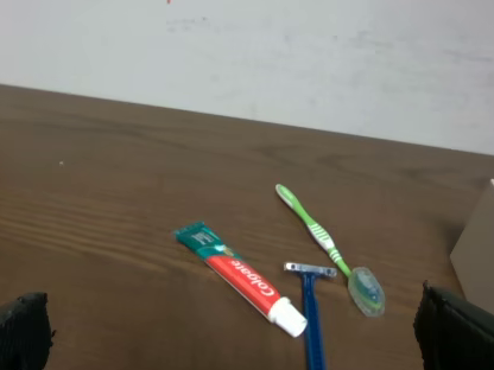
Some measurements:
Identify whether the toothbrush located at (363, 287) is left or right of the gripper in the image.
right

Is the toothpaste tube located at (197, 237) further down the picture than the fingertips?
no

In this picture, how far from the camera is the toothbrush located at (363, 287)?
~31 centimeters

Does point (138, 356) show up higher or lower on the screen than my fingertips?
lower

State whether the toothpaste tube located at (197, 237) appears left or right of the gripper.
left

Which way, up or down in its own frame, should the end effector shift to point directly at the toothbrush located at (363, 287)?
down

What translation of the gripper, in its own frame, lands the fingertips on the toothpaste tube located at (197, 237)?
left by 3 centimeters, then down by 13 centimeters, then forward by 22 centimeters

